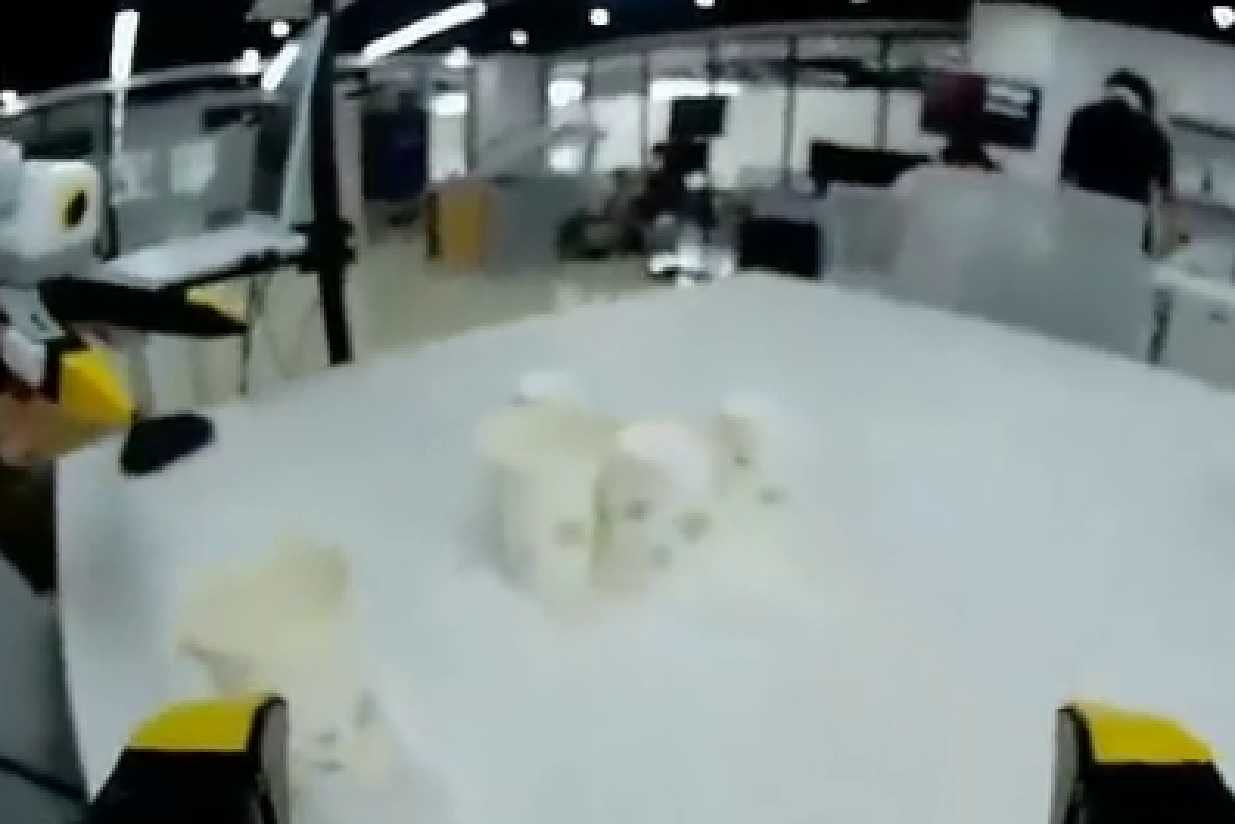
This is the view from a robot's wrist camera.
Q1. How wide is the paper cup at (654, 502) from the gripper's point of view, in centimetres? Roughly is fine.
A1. Something like 6 cm.

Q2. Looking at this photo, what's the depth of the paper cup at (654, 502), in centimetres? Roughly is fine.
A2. Roughly 32 cm.

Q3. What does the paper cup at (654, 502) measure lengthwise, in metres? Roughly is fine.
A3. Around 0.08 m long.

